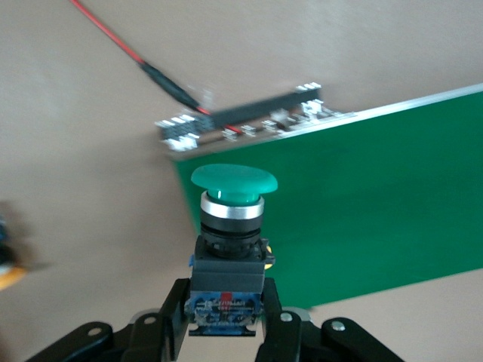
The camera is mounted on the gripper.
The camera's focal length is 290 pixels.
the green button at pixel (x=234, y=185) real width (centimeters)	4
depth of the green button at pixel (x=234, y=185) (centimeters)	13
